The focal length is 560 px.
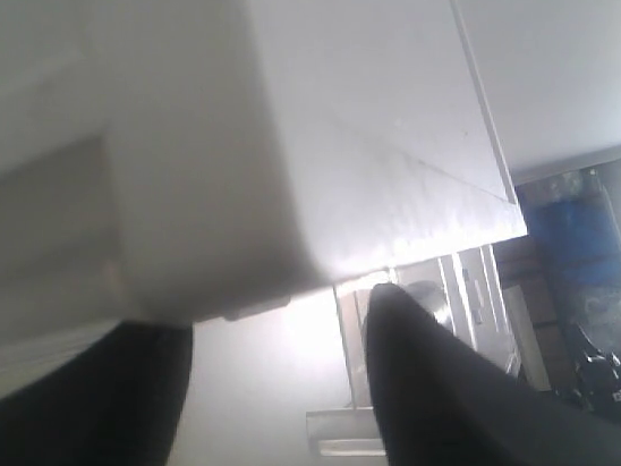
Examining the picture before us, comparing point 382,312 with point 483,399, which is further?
point 382,312

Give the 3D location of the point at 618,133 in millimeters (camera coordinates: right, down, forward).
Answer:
(970, -317, 1790)

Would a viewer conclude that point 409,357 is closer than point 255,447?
Yes

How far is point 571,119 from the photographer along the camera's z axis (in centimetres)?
139.4

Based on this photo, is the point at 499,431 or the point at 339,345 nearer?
the point at 499,431

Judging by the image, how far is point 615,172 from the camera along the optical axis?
11.040 feet

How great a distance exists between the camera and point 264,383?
48.3 centimetres

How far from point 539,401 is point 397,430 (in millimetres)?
32

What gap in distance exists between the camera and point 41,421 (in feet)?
0.21

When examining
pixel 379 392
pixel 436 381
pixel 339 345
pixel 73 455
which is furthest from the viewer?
pixel 339 345

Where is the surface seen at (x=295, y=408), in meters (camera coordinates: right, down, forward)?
(-0.014, 0.158, 0.517)

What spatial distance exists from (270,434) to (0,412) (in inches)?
16.89

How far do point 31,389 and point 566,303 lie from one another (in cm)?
388.2

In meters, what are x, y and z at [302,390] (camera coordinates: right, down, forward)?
(-0.008, 0.147, 0.537)

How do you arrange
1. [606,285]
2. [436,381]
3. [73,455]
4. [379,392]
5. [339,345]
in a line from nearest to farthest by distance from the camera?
[73,455], [436,381], [379,392], [339,345], [606,285]

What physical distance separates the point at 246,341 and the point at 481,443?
0.42 m

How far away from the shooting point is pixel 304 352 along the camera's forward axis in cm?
56.2

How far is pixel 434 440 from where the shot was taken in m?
0.08

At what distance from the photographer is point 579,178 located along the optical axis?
3459mm

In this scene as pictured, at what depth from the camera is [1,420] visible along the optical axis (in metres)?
0.06

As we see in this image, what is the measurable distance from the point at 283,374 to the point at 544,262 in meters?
3.44

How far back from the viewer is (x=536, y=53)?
2.814 feet

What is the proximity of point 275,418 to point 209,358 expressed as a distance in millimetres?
98
